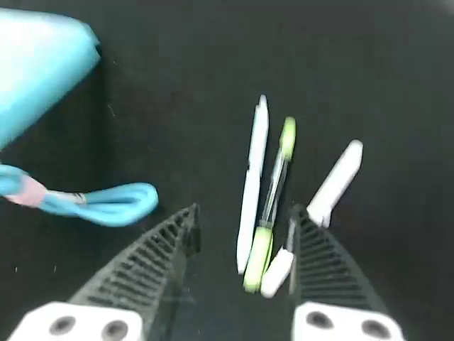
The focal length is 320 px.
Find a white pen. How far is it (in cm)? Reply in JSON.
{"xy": [252, 178], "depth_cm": 24.9}
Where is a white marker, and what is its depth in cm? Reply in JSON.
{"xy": [330, 187], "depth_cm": 25.0}
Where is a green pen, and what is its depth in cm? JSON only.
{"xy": [276, 185], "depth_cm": 25.3}
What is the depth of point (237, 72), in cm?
27.7
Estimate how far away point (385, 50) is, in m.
0.287
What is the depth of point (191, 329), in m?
0.228
